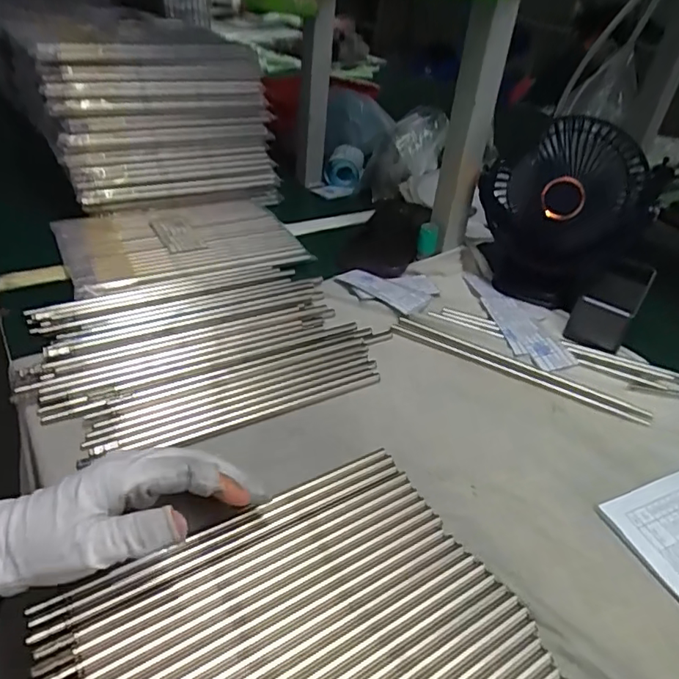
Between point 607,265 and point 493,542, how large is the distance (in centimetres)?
37.7

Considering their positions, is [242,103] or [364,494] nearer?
[364,494]

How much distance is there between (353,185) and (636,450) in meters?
0.602

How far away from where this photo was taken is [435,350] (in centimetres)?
52.3

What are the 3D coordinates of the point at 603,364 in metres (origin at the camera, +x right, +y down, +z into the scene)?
(0.253, 0.023, 0.526)

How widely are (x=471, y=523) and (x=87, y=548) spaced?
0.232m

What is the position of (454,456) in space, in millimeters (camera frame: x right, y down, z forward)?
(87, 88, 413)

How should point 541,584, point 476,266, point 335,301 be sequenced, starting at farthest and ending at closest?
point 476,266, point 335,301, point 541,584

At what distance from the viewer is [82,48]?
0.644 metres

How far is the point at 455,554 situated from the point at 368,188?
2.139 ft

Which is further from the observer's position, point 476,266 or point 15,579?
point 476,266

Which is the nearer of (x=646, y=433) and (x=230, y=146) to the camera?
(x=646, y=433)

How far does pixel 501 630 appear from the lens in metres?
0.308

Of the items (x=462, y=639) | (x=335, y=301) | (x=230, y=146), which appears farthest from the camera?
(x=230, y=146)

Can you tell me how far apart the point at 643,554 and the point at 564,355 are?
0.217 meters

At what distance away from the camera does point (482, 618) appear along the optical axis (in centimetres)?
31.2

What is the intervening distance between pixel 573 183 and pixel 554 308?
0.468ft

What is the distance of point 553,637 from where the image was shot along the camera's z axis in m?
0.308

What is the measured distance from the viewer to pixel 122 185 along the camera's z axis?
2.218 feet

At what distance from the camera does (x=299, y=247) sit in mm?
649

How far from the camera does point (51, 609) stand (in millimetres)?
292

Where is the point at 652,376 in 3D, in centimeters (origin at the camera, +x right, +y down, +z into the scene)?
(29.2, 3.5, 51.3)

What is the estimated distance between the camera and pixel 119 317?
0.502 meters
